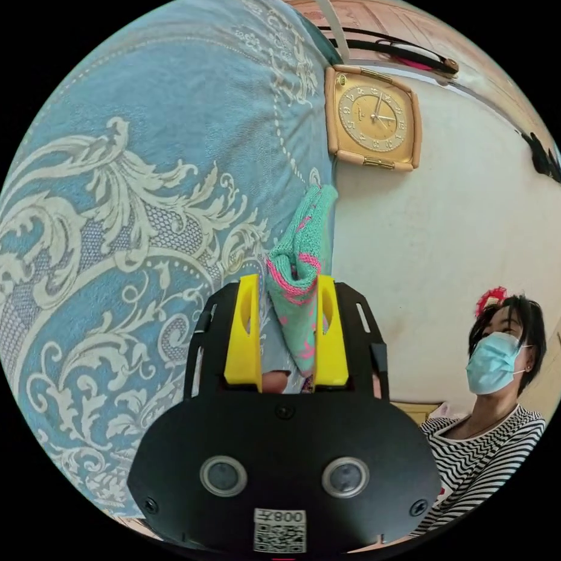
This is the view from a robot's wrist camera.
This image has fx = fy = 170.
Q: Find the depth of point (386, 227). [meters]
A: 0.646
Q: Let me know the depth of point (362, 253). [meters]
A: 0.764
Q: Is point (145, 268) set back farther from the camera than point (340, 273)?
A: No
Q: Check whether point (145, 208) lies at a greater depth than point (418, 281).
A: No
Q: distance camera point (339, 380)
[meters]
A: 0.060
